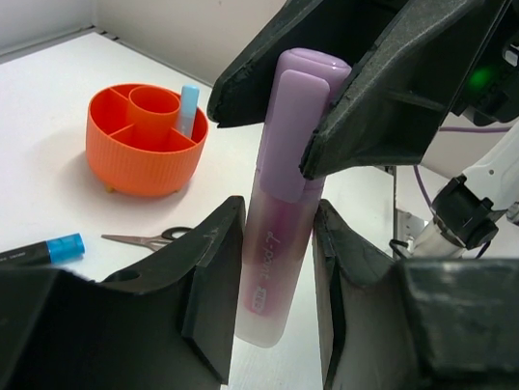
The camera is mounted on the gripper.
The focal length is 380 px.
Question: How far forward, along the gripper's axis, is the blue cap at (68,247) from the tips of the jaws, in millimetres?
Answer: Around 97 millimetres to go.

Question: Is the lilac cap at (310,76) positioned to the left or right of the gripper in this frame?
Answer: Confirmed: right.

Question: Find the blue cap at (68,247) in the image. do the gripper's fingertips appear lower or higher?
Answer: In the image, the gripper's fingertips appear higher than the blue cap at (68,247).

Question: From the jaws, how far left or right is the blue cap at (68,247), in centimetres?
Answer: 22.8 centimetres to the left to line up with the blue cap at (68,247).

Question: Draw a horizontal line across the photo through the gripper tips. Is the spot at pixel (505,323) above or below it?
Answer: The spot at pixel (505,323) appears below the gripper tips in the photo.

